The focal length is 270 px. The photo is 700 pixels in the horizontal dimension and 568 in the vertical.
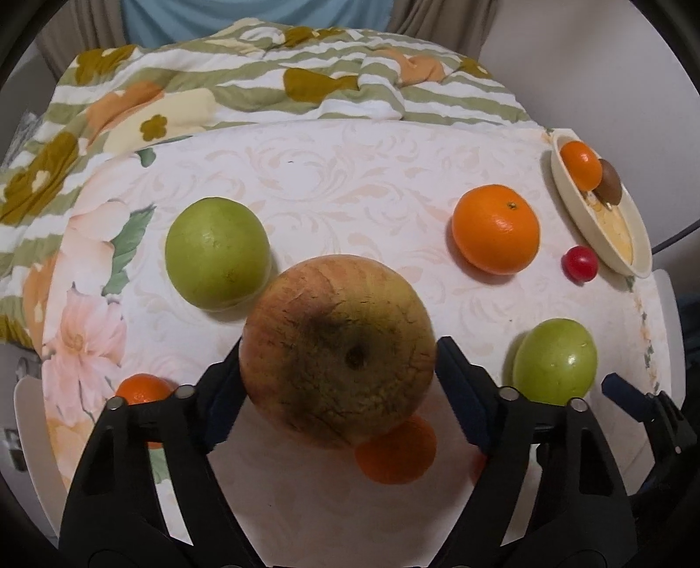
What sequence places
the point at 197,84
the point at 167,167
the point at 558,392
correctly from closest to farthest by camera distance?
1. the point at 558,392
2. the point at 167,167
3. the point at 197,84

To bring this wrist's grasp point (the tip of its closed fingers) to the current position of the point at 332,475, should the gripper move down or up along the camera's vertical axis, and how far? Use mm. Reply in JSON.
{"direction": "down", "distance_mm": 67}

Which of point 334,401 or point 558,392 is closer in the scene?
point 334,401

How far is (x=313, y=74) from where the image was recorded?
19.22 inches

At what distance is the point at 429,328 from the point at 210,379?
0.08 metres

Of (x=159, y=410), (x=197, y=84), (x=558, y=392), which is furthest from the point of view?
(x=197, y=84)

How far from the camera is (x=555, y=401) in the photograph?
9.3cm

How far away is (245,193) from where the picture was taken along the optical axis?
164 millimetres

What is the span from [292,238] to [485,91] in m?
0.88

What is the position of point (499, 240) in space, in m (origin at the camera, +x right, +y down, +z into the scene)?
(0.081, -0.014, 0.128)

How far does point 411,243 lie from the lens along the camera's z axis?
162 mm

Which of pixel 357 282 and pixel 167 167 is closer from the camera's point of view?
pixel 357 282

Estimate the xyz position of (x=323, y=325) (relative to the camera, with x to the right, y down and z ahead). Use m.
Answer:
(-0.007, 0.016, 0.075)

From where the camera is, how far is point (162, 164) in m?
0.17

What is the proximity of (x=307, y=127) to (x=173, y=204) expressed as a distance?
0.12m

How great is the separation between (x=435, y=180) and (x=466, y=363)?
0.14m

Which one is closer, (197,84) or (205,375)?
(205,375)

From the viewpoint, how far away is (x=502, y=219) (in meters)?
0.13

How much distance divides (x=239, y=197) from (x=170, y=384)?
0.401 feet

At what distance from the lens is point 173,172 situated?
0.17 m

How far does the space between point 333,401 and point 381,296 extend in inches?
1.36

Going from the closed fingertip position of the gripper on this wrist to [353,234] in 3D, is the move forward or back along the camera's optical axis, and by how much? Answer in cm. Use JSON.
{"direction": "forward", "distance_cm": 2.9}

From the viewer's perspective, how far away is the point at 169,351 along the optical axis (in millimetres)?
117

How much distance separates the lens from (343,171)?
0.18 m

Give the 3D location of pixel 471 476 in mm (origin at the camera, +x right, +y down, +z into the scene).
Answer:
(69, 118, 106)

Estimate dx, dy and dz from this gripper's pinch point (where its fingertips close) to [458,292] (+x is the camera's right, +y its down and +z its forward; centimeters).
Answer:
(6.6, -2.0, 2.2)

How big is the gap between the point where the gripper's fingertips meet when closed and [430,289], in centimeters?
5.6
